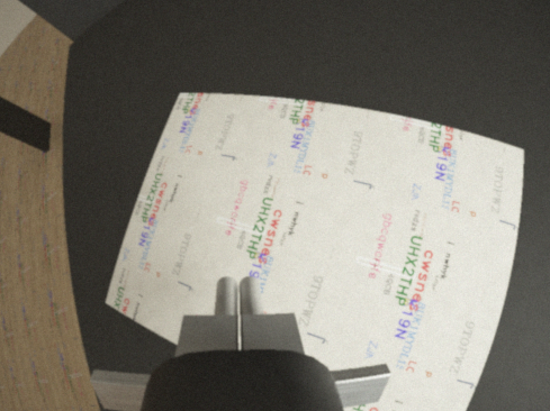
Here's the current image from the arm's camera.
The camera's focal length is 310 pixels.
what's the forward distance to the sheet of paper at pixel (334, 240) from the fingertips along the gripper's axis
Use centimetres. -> 4.6
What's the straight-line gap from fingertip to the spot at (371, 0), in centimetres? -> 28.2
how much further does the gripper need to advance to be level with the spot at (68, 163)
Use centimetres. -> 21.0
